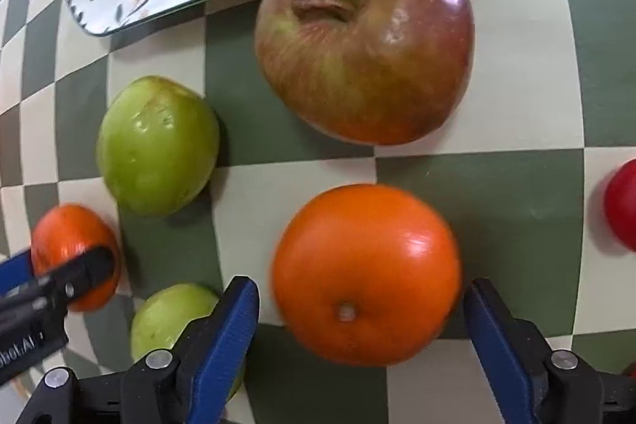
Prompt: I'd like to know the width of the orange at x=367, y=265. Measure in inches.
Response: 2.2 in

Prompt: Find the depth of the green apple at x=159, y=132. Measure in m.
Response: 0.127 m

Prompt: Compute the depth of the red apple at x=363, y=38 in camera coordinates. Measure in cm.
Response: 8.6 cm

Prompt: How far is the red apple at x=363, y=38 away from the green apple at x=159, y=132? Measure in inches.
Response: 3.5 in

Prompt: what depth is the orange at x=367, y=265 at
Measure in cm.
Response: 10.0 cm

